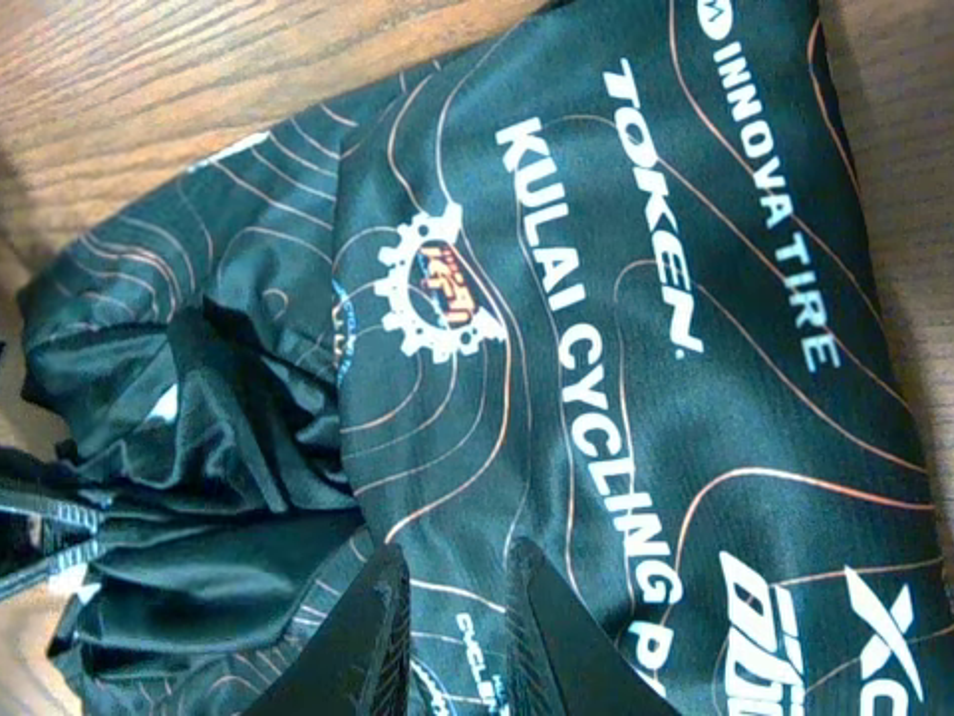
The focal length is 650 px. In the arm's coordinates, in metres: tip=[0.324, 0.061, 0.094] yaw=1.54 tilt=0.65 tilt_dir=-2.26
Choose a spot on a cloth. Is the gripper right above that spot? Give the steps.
Cloth: pixel (479, 321)
Going straight down, the gripper lands at: (613, 482)
Gap right in the picture: about -0.043 m
Gap up in the picture: about 0.041 m
Picture right, in the arm's axes = (cos(yaw), sin(yaw)) = (cos(1.54), sin(1.54)) = (0.031, 1.000)
Picture up, in the arm's axes = (-sin(yaw), cos(yaw)) = (-1.000, 0.031)
Move = gap right * picture right + gap up * picture up = -0.043 * (0.031, 1.000) + 0.041 * (-1.000, 0.031) = (-0.042, -0.042) m
New position = tip + move = (0.324, 0.061) + (-0.042, -0.042) = (0.282, 0.019) m
Distance to move = sqrt((-0.042)^2 + (-0.042)^2) = 0.059 m
Lined up (within 0.02 m)? 0.059 >= 0.02, so no
